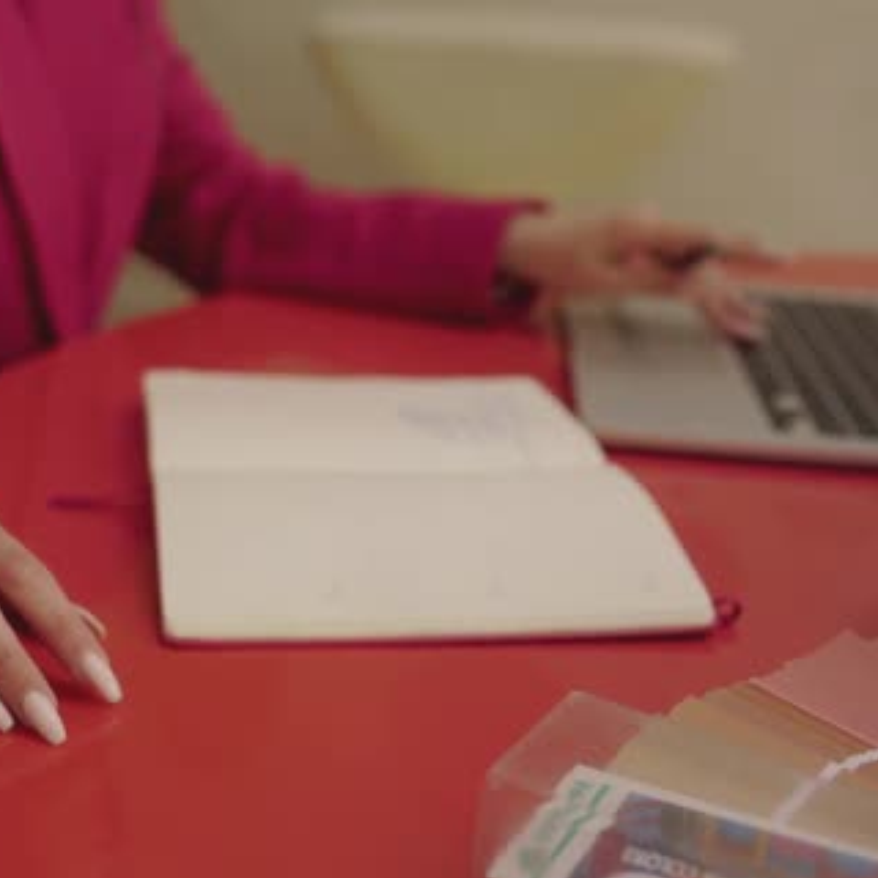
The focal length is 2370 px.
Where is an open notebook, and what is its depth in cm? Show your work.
Pixel: (396, 514)
Endpoints: (155, 481), (681, 552)
Span in the image = sqrt((681 - 155)^2 + (552 - 481)^2) = 531 px
Physical span ≈ 22.0 cm
Depth = focal length * physical span / span in the image = 2370 * 22.0 / 531 = 98.2 cm
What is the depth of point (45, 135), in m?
1.17
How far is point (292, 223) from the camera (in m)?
1.36
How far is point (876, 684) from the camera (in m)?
0.84
